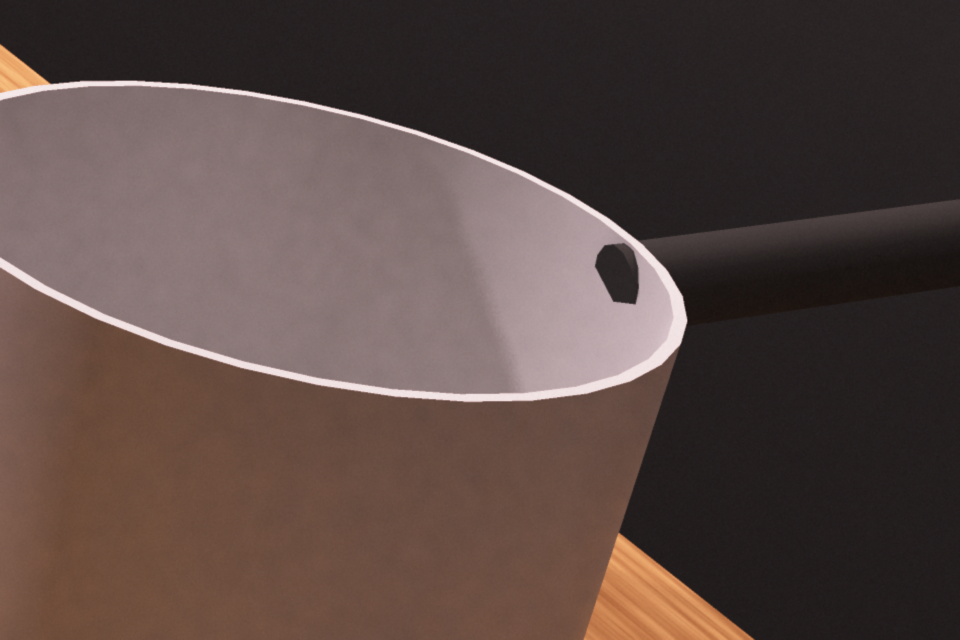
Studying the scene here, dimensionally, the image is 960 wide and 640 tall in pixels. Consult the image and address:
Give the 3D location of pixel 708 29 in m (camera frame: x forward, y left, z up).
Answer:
(1.072, -0.099, 0.126)

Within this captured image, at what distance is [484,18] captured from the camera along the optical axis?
119.1 cm

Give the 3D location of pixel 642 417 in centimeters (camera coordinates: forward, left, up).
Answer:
(51.5, -3.4, -2.0)

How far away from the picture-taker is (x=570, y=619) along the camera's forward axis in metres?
0.530

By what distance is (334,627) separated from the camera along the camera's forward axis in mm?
484

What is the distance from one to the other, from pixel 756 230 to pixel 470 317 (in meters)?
0.077

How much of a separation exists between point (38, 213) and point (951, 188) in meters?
0.479

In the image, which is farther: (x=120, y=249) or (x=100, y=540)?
(x=120, y=249)

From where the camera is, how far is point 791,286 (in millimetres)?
588

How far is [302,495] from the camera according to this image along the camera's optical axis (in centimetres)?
47.0

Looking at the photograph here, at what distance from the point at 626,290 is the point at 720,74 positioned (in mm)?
507

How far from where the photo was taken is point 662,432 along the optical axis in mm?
1107

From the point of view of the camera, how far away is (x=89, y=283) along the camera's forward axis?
0.612m

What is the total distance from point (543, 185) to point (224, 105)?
82 mm

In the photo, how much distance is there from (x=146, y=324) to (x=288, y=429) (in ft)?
0.558

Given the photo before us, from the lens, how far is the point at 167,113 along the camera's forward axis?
60.4cm

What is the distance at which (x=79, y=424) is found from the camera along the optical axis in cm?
47.3

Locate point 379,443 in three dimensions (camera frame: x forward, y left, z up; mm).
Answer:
(468, 19, -23)

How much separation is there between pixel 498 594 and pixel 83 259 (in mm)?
164

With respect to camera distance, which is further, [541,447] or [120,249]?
[120,249]

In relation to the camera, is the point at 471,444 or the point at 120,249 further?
the point at 120,249
